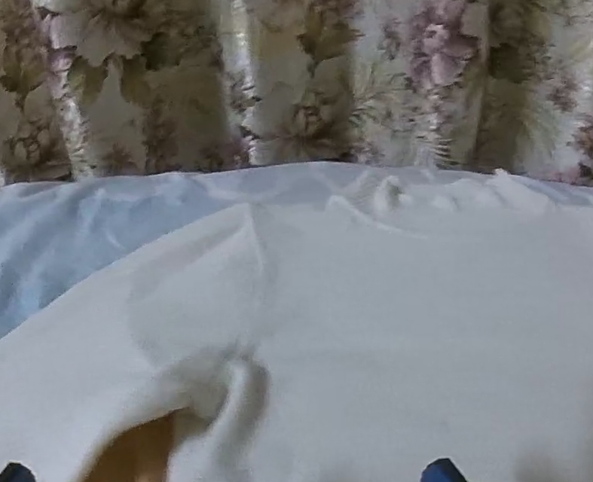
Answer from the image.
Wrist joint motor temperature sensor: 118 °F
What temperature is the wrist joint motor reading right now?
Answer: 118 °F
I want to know how far the white long-sleeved sweater at (414, 376) is from the camera. A rough figure will do.
Answer: 22 cm
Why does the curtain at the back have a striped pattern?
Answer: It isn't striped; it's floral.
For point (365, 392) and the flowered curtain at (226, 22), whose distance to the camera is larger?
Answer: the flowered curtain at (226, 22)
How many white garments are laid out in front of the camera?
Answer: There is one white garment laid out.
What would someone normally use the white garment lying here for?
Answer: Wearing it to keep warm.
Find the distance between point (424, 207) and the camera. A rough figure will do.
Answer: 35 cm
Distance from camera: which is greater, point (561, 248) or point (148, 448)?
Answer: point (561, 248)
